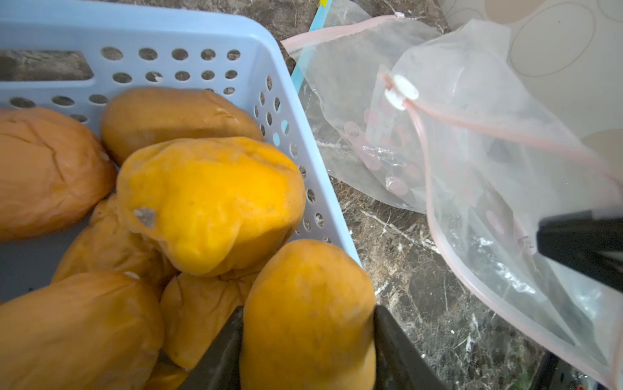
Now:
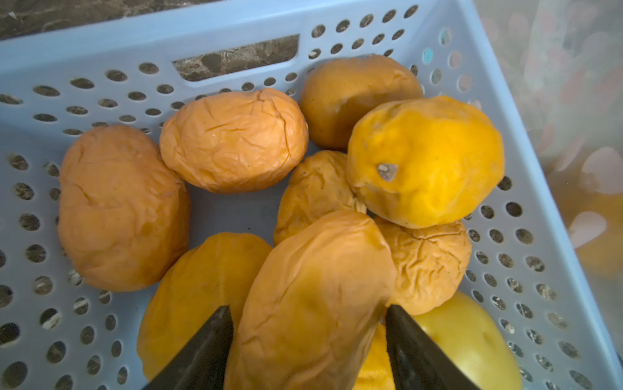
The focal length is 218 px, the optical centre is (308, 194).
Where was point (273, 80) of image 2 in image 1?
[67, 99]
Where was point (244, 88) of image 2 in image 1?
[14, 104]
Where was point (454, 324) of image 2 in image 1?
hidden
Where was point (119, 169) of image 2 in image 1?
out of view
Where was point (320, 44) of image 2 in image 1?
[125, 68]
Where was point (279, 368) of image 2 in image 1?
out of view
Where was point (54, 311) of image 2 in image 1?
out of view
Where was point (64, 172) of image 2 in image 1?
out of view
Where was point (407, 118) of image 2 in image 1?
[167, 158]
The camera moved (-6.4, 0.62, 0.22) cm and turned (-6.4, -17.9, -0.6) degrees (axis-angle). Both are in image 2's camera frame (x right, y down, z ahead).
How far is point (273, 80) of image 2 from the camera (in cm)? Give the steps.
In image 1: (67, 99)
Lens distortion: small, but non-square pixels can throw off triangulation
Depth ≈ 14.2 cm
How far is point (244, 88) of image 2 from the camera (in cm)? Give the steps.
In image 1: (14, 104)
Lens distortion: small, but non-square pixels can throw off triangulation
Depth ≈ 13.9 cm
